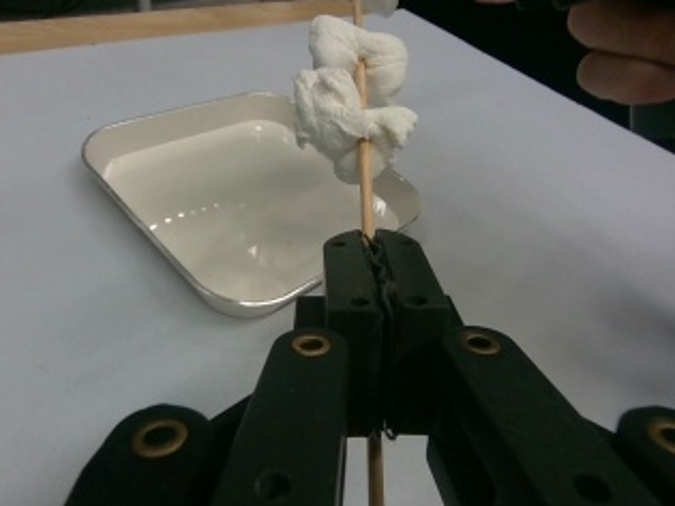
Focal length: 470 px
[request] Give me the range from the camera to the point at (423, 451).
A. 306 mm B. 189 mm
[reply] B
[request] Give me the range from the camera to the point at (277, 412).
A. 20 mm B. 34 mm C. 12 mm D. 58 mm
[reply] D
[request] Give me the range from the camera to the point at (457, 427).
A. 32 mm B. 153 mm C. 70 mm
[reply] C
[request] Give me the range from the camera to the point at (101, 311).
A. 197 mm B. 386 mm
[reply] A
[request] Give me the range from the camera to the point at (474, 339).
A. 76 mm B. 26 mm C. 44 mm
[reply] A
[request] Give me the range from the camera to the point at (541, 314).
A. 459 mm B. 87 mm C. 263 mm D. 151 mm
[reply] C
